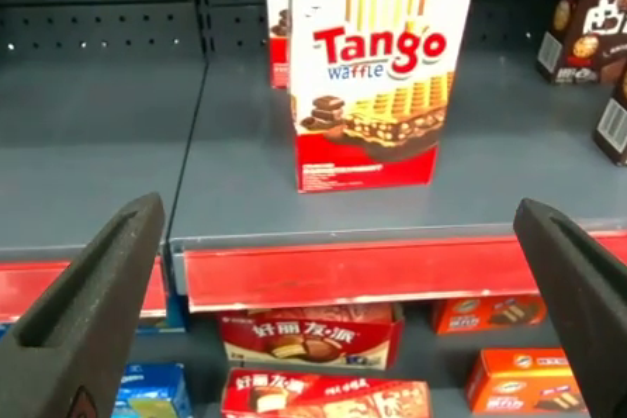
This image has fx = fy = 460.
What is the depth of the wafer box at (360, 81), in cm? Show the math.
Real span ≈ 10.0 cm
Opposite edges: (288, 81), (453, 81)
Span in pixels = 453 − 288 = 165 px
Distance = focal length × real span / span in pixels = 460 × 10.0 / 165 = 27.9 cm
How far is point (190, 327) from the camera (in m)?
0.673
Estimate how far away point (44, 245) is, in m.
0.287
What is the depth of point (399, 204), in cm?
31.4
